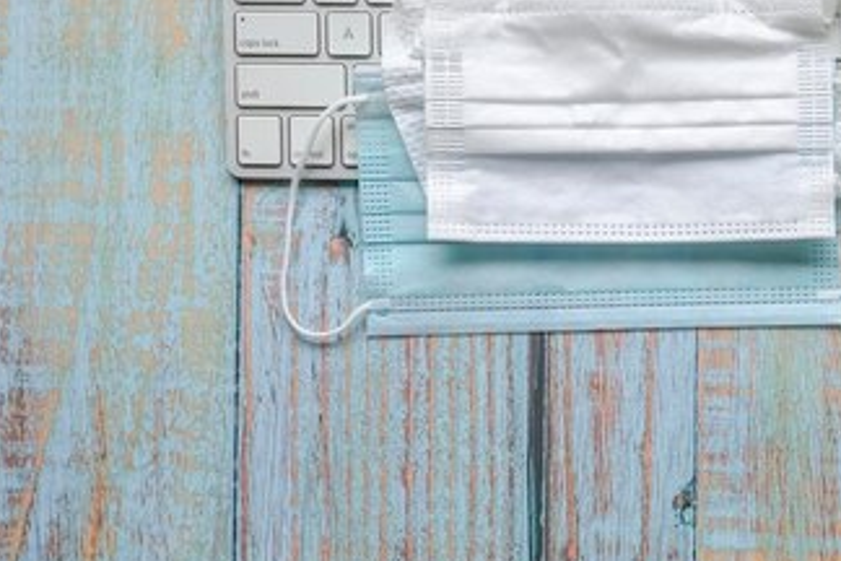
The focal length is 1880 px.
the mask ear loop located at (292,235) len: 8.5cm.
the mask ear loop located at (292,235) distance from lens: 67.9cm.
